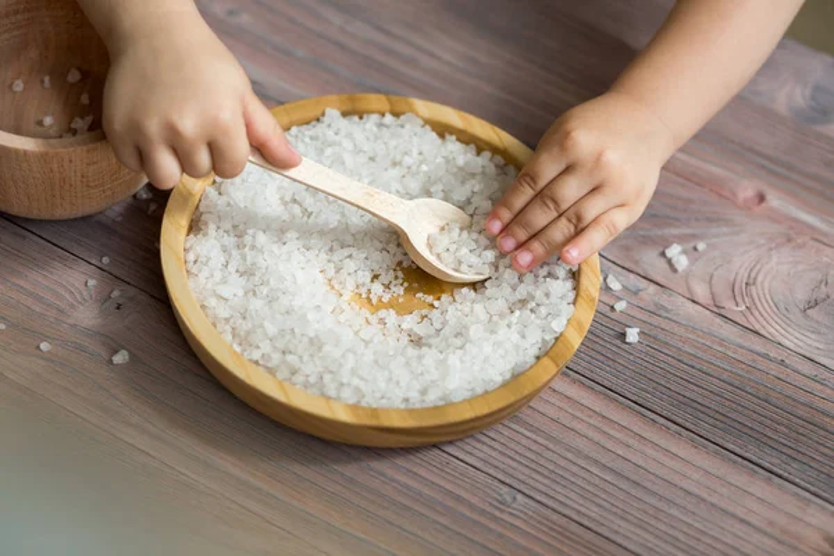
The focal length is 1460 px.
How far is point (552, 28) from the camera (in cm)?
88.6
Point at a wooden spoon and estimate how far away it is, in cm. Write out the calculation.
Position in the image: (385, 210)
Edges: (255, 149), (488, 277)
Span in pixels = √((488 − 255)² + (277 − 149)²) = 266 px
Actual span ≈ 13.4 cm
Distance = focal length × actual span ÷ span in pixels = 1460 × 13.4 ÷ 266 = 73.5 cm
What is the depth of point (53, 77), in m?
0.784
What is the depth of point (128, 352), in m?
0.723
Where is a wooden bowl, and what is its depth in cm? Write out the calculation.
Position in the image: (337, 412)
Edges: (166, 274), (574, 349)
Span in pixels = √((574 − 166)² + (349 − 274)²) = 415 px
Actual span ≈ 19.6 cm
Distance = focal length × actual span ÷ span in pixels = 1460 × 19.6 ÷ 415 = 69.0 cm
